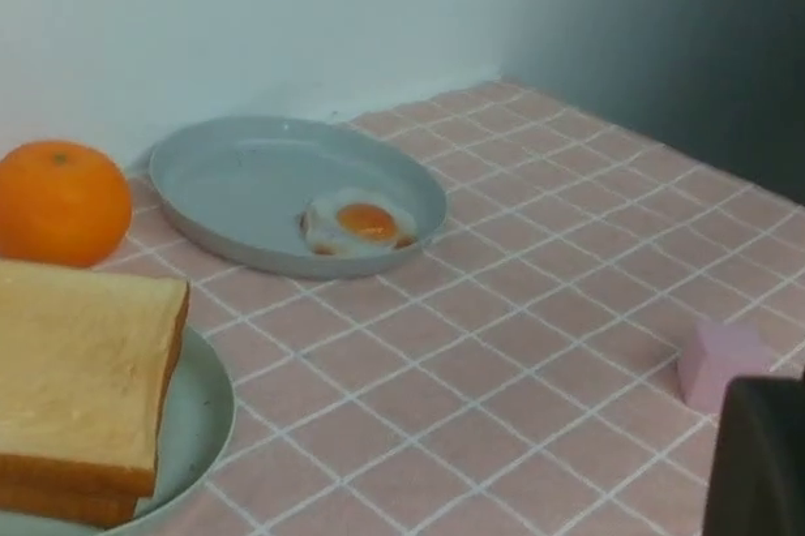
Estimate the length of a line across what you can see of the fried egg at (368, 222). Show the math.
Physical span ≈ 7.4 cm
Edge pixels: (300, 222), (414, 222)
Span in the image = 414 − 300 = 114 px
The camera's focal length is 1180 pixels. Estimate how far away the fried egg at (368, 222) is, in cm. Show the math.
Distance = focal length × physical span ÷ span in the image = 1180 × 7.4 ÷ 114 = 76.6 cm
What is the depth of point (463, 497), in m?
0.553
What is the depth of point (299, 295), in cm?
69.9
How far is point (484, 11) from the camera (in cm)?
98.3
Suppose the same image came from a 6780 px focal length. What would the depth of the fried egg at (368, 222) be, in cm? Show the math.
Distance = focal length × physical span ÷ span in the image = 6780 × 7.4 ÷ 114 = 440.1 cm
